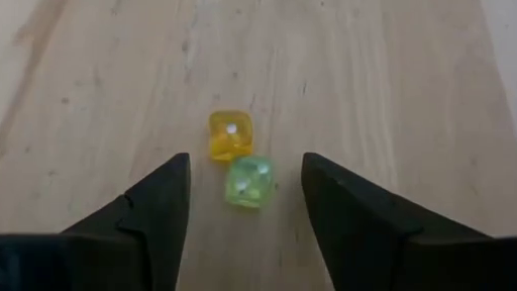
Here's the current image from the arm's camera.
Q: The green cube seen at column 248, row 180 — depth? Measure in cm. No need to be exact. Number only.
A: 10
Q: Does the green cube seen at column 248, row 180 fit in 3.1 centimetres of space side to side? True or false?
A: true
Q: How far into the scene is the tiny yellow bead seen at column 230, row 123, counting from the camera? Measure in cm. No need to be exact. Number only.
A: 11
